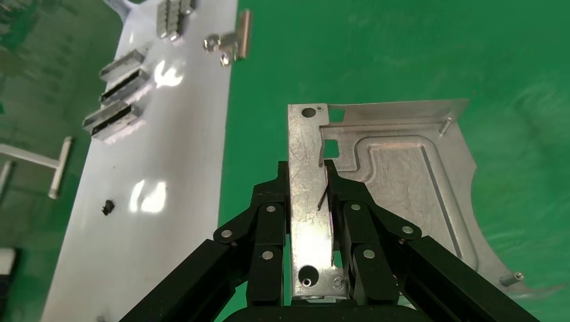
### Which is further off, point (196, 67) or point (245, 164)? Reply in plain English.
point (196, 67)

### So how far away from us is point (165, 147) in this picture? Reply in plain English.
About 54.5 cm.

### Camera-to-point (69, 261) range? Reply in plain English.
52.2 cm or so.

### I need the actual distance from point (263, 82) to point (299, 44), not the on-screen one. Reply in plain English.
I get 5.6 cm.

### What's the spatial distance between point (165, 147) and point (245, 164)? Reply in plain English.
approx 31.8 cm

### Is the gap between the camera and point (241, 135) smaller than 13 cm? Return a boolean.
false

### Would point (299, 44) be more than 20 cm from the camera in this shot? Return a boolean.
true

